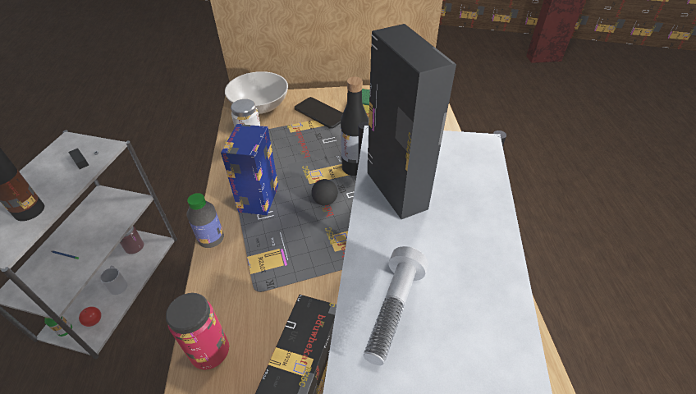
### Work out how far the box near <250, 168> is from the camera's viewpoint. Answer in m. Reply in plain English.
From the lens, the box near <250, 168> is about 0.812 m away.

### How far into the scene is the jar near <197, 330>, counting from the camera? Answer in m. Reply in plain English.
Judging by eye, the jar near <197, 330> is 0.600 m from the camera.

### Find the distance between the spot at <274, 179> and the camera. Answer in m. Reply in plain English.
The spot at <274, 179> appears at a camera distance of 0.932 m.

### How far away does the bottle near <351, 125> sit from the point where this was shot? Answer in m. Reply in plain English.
The camera is separated from the bottle near <351, 125> by 0.889 m.

